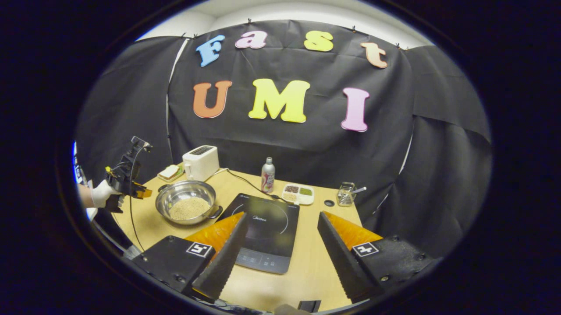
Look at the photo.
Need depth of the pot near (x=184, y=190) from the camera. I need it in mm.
Around 521 mm
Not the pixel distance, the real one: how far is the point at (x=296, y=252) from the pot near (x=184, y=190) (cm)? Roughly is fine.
Around 54 cm
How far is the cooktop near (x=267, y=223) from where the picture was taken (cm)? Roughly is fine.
Around 43 cm
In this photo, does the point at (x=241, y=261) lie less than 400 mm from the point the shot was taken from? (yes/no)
Yes
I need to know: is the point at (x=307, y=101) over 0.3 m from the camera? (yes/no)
Yes
